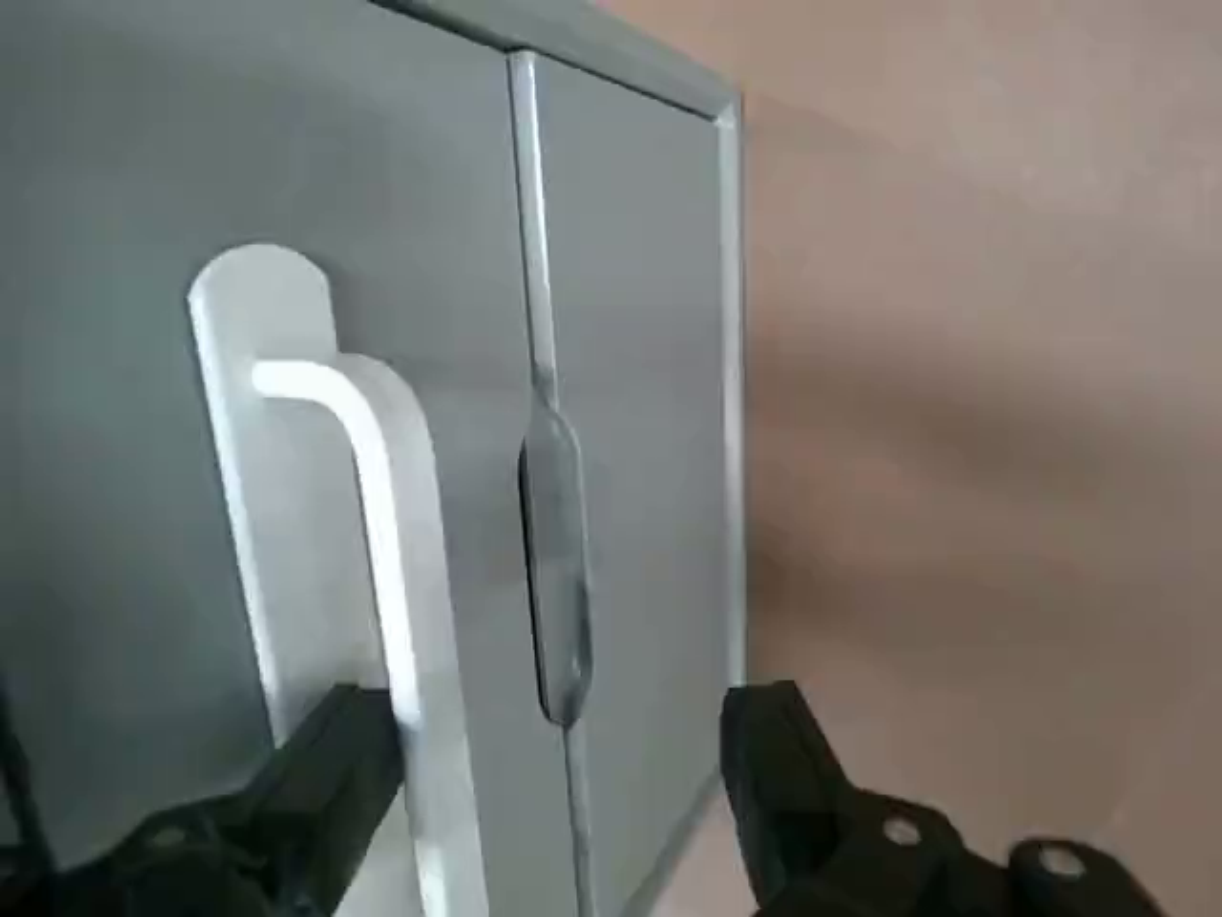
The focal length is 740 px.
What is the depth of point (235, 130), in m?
0.134
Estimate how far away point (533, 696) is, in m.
0.236
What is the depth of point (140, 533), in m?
0.124
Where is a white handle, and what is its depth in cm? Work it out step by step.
Location: (260, 300)
Opposite edges: (246, 603), (445, 565)
Size in the image = sqrt((445 - 246)^2 + (603 - 565)^2) = 203 px
True size: about 3.9 cm
Distance = focal length * true size / size in the image = 740 * 3.9 / 203 = 14.2 cm
